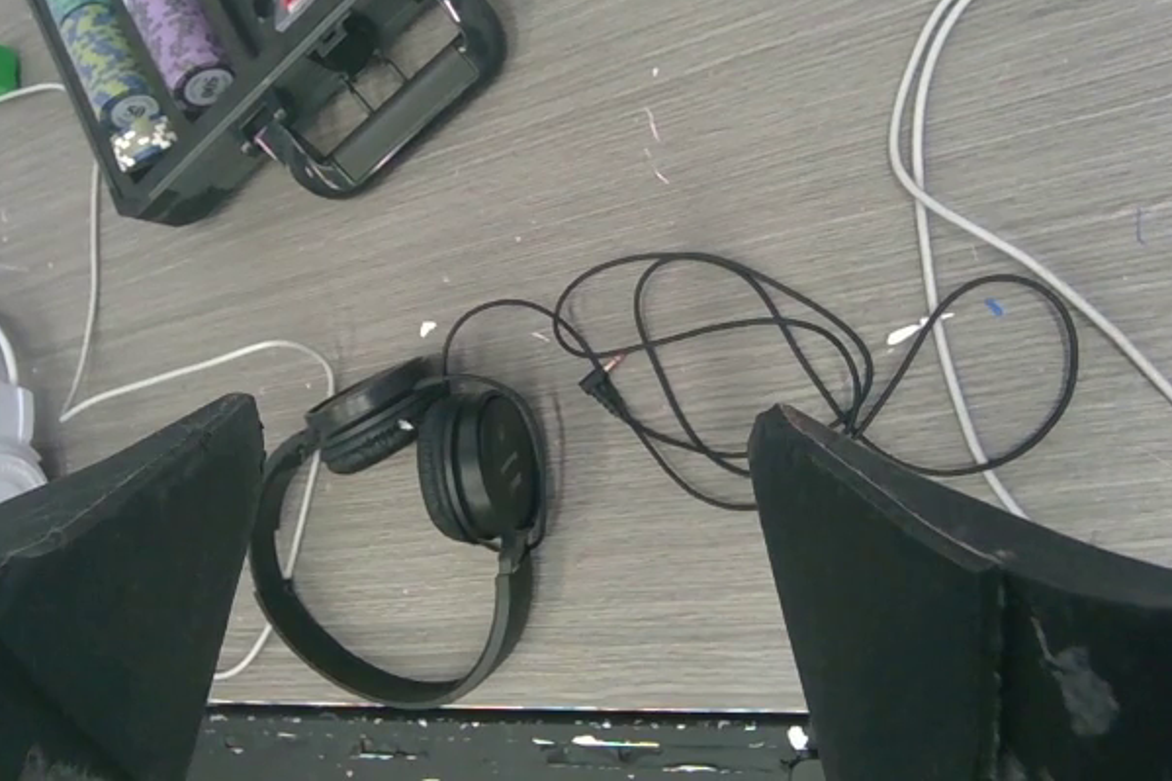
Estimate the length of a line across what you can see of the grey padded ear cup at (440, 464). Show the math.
Physical span ~ 5.8 cm
Edge pixels: (432, 404), (451, 537)
Span in pixels = sqrt((451 - 432)**2 + (537 - 404)**2) = 134 px
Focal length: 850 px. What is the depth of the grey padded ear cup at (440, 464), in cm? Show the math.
Distance from the camera = focal length * physical span / span in pixels = 850 * 5.8 / 134 = 36.8 cm
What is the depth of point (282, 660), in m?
0.468
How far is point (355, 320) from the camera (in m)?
0.464
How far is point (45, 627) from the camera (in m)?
0.082
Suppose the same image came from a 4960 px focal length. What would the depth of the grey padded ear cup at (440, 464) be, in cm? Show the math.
Distance from the camera = focal length * physical span / span in pixels = 4960 * 5.8 / 134 = 214.7 cm
